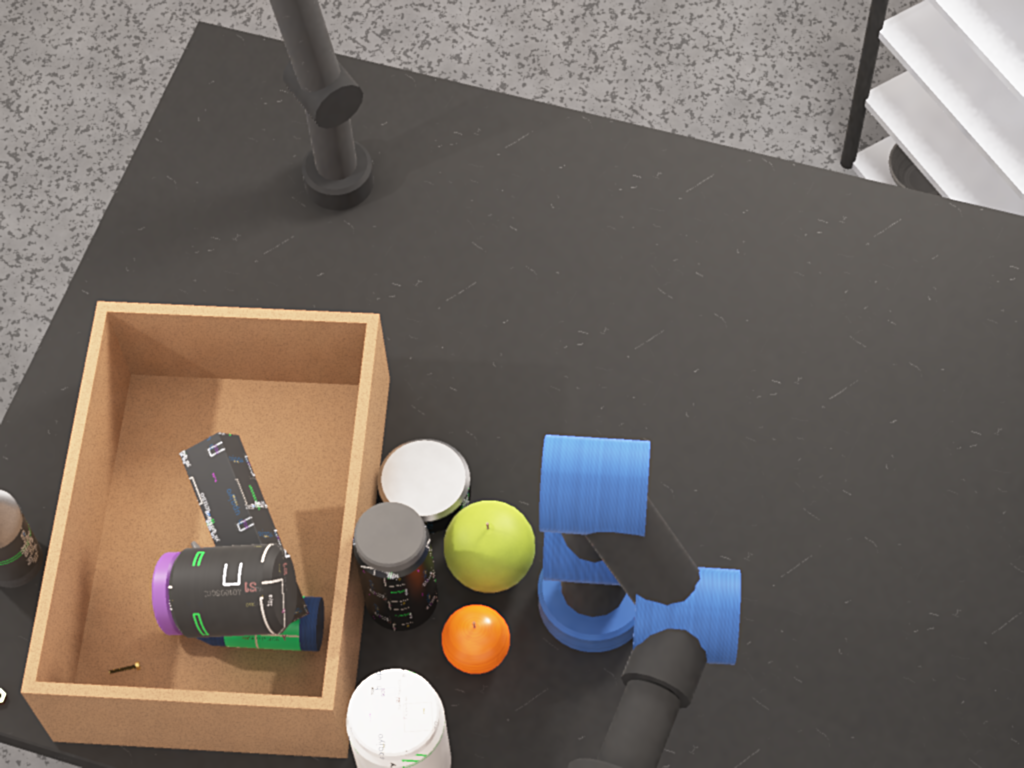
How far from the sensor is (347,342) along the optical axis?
1887 mm

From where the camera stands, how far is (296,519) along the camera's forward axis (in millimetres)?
1889

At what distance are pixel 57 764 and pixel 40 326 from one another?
0.61 m

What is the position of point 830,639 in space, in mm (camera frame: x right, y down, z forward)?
(284, 228, 1820)

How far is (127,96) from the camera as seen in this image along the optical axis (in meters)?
2.90

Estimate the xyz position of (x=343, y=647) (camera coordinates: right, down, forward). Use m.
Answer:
(-0.142, 0.222, 1.720)

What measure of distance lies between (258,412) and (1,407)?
0.83 meters

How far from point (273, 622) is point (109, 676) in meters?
0.22

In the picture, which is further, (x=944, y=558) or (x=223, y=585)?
(x=944, y=558)

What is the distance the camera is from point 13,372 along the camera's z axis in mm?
2687

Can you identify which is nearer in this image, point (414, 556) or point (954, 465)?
point (414, 556)

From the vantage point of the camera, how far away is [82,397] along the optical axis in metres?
1.82

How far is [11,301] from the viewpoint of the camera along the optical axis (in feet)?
8.99

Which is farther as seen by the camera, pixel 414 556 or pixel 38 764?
pixel 38 764

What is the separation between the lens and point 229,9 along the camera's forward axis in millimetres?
2978

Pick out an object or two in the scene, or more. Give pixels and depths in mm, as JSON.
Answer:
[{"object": "jar", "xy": [397, 723], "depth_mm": 1657}]

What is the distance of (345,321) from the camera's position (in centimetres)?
185.5

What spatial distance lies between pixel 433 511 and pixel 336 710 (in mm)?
234
